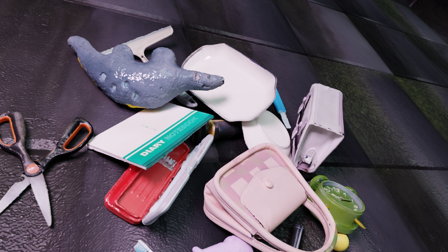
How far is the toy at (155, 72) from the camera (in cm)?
68.7
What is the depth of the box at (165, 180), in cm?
57.2
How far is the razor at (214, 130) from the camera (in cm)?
74.0
